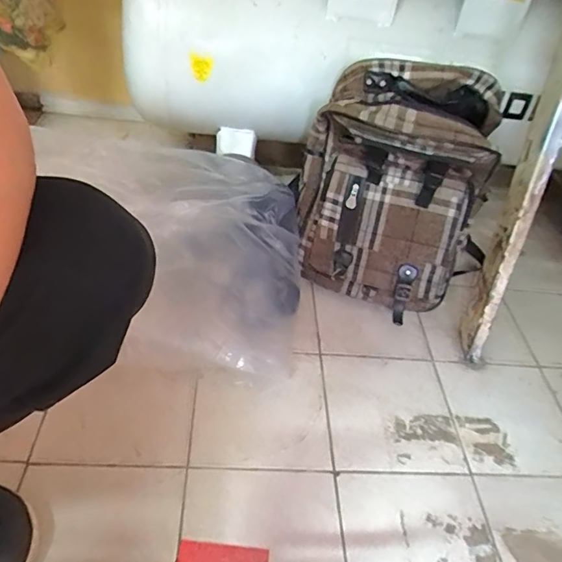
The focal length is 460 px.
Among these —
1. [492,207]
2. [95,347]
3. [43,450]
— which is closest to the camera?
[95,347]

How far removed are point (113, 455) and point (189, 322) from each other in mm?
197

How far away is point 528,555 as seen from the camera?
0.572m

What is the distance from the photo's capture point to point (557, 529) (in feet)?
1.955

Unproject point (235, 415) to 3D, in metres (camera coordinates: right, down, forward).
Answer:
(-0.066, 0.194, 0.669)

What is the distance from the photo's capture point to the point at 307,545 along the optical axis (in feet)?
1.833

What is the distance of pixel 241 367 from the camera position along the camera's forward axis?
0.651 meters

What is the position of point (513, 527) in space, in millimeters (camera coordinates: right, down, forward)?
(298, 317, 597)

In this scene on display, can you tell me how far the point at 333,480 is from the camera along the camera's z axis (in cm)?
62.3

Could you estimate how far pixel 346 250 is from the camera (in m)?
0.821

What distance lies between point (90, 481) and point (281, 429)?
25.7 cm

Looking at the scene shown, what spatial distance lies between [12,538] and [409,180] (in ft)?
2.392

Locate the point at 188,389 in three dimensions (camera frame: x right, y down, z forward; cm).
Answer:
(-13.6, 15.8, 68.1)

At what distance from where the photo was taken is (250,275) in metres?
0.717

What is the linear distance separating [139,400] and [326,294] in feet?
1.214

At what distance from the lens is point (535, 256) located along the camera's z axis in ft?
3.267

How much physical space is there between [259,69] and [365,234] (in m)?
0.349

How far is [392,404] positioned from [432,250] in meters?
0.271

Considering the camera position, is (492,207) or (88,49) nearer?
(88,49)

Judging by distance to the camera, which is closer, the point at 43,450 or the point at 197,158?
the point at 43,450

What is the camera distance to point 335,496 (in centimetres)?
60.9

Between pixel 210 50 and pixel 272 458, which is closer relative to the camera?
pixel 272 458

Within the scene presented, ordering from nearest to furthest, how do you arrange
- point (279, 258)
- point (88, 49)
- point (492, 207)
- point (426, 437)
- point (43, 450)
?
point (43, 450)
point (426, 437)
point (279, 258)
point (88, 49)
point (492, 207)
